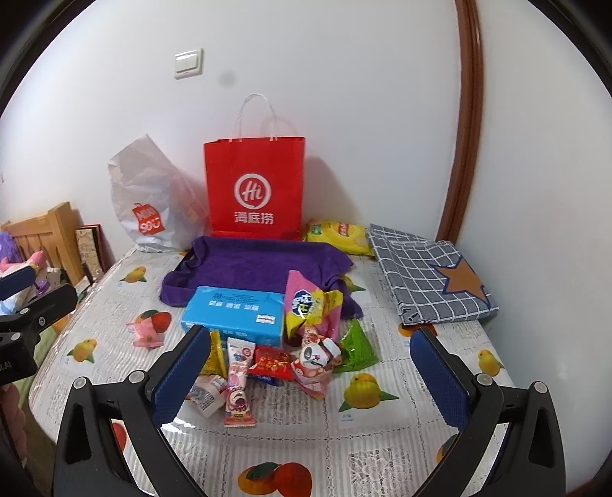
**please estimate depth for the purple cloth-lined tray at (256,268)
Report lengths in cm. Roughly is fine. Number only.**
51

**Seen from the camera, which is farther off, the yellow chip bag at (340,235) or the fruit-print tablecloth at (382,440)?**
yellow chip bag

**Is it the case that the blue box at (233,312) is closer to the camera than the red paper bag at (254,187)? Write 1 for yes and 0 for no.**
1

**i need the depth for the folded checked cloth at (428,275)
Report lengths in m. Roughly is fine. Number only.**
0.50

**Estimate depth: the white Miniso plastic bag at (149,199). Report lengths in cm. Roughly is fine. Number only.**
44

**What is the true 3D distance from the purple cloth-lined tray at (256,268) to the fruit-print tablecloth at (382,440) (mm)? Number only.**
417

